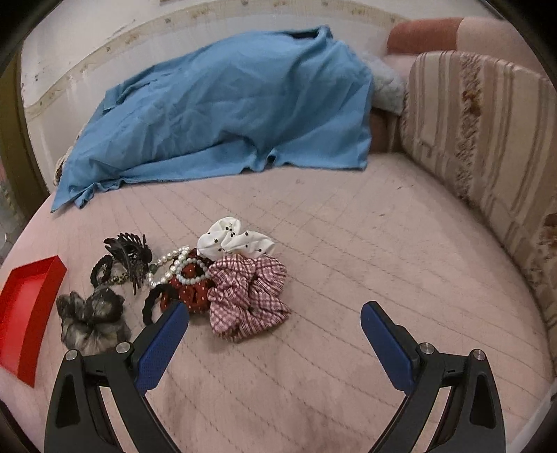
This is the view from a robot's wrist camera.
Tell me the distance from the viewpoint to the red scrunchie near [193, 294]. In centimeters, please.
19.0

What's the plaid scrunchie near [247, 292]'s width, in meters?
0.067

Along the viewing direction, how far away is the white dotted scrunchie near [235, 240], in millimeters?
196

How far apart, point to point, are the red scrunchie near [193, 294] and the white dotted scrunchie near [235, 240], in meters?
0.067

